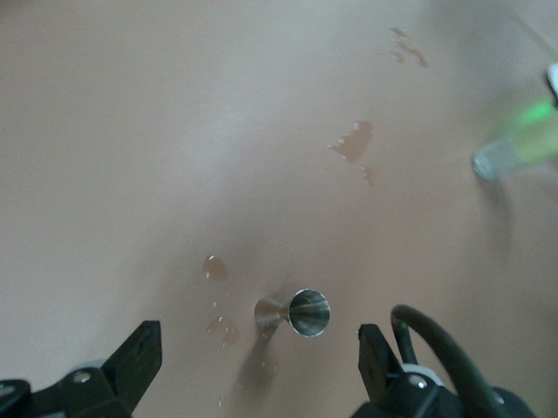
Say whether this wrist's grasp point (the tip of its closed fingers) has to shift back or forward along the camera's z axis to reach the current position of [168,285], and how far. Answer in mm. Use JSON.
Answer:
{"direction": "forward", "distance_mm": 244}

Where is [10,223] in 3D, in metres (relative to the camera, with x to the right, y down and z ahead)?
(-0.293, 0.012, 0.362)

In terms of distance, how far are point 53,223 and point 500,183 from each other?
2.678 ft

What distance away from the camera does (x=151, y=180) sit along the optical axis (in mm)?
435

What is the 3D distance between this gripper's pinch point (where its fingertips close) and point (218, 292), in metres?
0.277

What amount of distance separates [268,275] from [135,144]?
247mm

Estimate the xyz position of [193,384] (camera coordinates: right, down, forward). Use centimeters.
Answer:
(-10.3, 19.9, 38.9)

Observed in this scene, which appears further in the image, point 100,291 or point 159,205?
point 159,205

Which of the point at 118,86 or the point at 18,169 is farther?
the point at 118,86

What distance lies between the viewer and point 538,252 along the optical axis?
712 mm

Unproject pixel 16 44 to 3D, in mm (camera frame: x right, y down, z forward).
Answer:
(-328, -208, 416)

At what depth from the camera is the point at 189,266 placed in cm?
42.5

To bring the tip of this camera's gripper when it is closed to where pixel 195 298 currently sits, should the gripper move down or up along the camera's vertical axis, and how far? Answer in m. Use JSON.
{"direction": "down", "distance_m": 0.044}

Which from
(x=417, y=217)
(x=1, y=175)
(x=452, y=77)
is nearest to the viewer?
(x=1, y=175)

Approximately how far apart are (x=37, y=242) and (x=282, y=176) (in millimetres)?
320

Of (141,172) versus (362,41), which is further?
(362,41)

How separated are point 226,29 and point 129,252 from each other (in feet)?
1.281

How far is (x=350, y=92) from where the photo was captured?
24.56 inches

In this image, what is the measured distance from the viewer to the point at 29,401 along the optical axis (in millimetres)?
99

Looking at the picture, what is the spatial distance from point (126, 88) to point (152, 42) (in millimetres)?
90

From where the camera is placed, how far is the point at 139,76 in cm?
46.8

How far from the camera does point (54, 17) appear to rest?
444 mm

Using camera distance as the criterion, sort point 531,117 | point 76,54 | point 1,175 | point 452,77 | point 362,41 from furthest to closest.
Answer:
point 531,117 → point 452,77 → point 362,41 → point 76,54 → point 1,175

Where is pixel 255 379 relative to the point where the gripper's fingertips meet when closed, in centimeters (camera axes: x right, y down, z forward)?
(-2.3, 14.5, 25.3)

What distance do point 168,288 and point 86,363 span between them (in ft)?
0.364

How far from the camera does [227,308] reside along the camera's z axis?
16.86 inches

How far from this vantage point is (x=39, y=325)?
0.348 m
